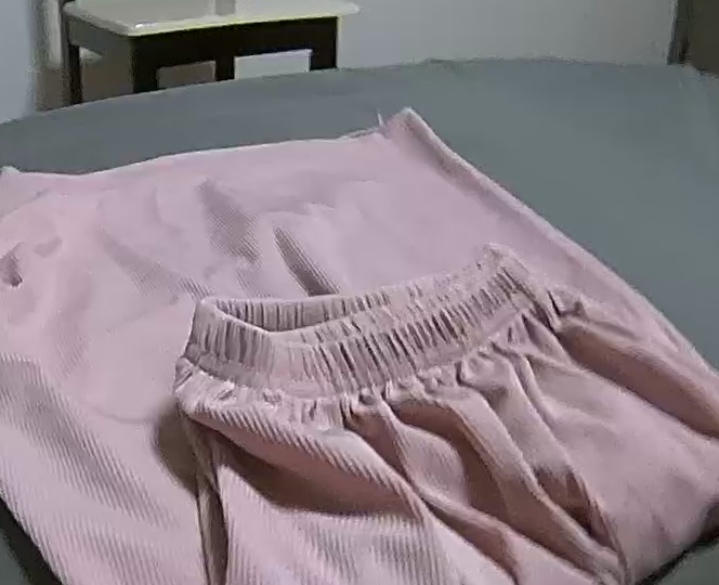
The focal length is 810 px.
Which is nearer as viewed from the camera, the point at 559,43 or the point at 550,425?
the point at 550,425

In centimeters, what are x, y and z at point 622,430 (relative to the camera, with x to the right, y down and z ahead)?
(8.2, 4.0, 24.3)

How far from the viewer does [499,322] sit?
0.287m

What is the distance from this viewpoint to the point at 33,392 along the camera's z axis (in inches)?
10.07

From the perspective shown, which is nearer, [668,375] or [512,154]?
[668,375]

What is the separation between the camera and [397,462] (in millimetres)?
229

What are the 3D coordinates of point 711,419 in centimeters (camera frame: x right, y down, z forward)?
(11.8, 3.7, 25.2)

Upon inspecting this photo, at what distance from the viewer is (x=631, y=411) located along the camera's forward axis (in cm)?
25.3

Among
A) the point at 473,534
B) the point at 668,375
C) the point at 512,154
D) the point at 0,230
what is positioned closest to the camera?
the point at 473,534

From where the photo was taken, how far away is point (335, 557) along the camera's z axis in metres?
0.190

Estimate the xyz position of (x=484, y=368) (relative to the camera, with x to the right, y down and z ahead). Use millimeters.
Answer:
(41, 24, 267)

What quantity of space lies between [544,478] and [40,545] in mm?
141

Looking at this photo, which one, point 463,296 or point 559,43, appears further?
point 559,43

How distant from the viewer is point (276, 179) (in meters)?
0.432

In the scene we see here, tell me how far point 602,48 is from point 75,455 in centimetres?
251.1

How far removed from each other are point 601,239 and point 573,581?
25.8cm

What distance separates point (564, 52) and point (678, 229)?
81.25 inches

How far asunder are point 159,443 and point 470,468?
0.092 meters

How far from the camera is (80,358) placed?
0.278 m

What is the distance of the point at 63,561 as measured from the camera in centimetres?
19.3

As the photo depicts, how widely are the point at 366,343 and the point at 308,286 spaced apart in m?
0.087

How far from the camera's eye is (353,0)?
6.187ft

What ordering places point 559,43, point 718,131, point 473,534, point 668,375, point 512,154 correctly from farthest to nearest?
1. point 559,43
2. point 718,131
3. point 512,154
4. point 668,375
5. point 473,534
